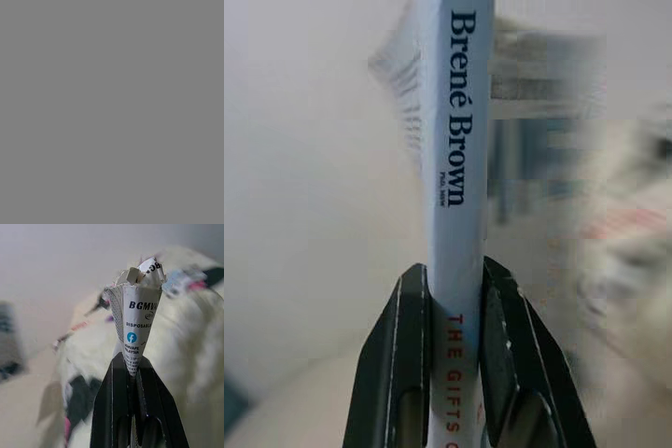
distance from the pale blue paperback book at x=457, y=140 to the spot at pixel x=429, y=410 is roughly 5.2 cm
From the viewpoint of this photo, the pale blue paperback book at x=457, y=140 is 7.4 cm away.
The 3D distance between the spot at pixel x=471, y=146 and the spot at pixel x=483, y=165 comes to 0.5 cm.
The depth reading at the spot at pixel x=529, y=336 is 7.3 cm.
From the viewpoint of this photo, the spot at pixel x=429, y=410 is 7.2 cm away.
